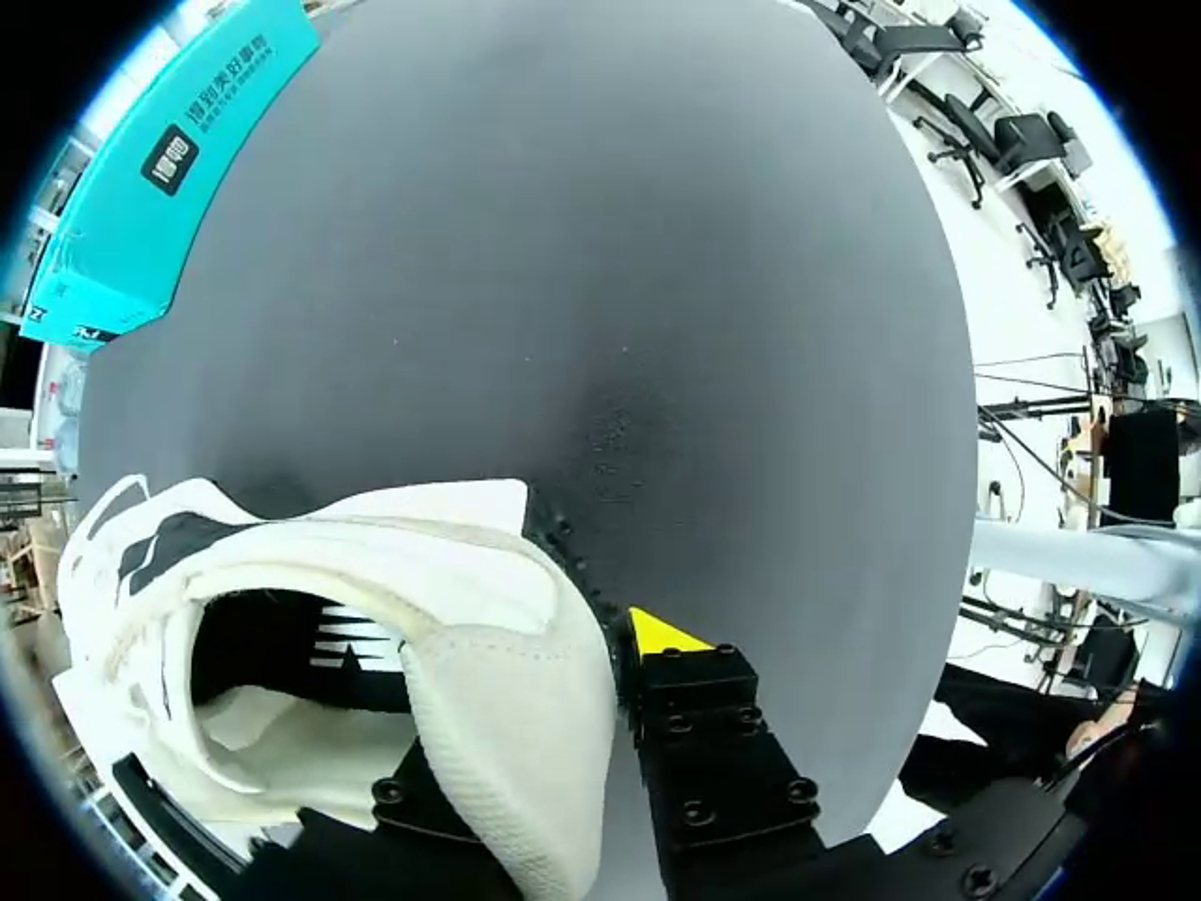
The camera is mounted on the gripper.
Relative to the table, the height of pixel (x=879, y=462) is 0.00 meters.
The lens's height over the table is 0.19 meters.
